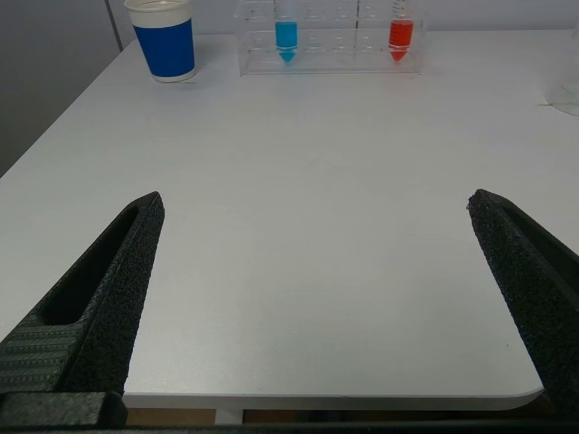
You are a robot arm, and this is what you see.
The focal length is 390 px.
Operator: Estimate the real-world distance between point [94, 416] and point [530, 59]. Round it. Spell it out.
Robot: Sixty-six centimetres
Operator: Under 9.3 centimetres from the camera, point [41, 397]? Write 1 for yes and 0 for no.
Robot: 1
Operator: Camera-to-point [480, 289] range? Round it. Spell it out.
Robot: Twenty-six centimetres
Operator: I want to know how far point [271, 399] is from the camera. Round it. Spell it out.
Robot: Twenty-one centimetres
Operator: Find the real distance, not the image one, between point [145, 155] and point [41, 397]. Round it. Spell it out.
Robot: Thirty-six centimetres
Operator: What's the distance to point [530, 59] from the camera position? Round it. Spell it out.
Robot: Fifty-five centimetres
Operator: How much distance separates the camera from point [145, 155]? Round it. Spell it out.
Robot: Forty centimetres
